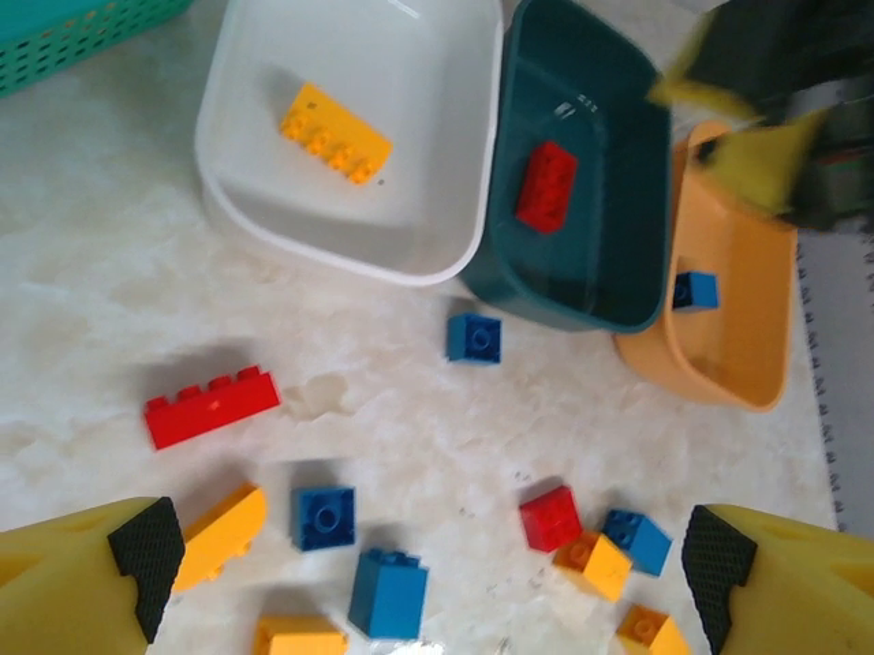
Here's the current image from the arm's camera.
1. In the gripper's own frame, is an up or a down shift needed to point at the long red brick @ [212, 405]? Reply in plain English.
In the gripper's own frame, pointing straight at the long red brick @ [212, 405] requires the gripper to move down.
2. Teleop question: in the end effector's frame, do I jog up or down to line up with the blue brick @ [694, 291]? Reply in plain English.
In the gripper's own frame, pointing straight at the blue brick @ [694, 291] requires the gripper to move down.
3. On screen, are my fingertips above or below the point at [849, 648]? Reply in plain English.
The fingertips appear above the point at [849, 648] in the camera image.
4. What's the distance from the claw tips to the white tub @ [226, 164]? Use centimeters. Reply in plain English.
About 28.5 cm from the white tub.
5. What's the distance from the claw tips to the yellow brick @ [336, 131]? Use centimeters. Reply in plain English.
About 28.1 cm from the yellow brick @ [336, 131].
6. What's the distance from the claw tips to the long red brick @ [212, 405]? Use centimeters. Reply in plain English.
About 20.4 cm from the long red brick @ [212, 405].
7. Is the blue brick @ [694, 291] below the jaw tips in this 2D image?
No.
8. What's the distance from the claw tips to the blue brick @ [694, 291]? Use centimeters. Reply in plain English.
About 44.6 cm from the blue brick @ [694, 291].
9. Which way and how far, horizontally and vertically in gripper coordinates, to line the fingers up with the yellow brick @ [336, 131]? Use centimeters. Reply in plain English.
The alignment correction needed for the yellow brick @ [336, 131] in the tool frame is 5.8 cm to the left and 3.9 cm up.
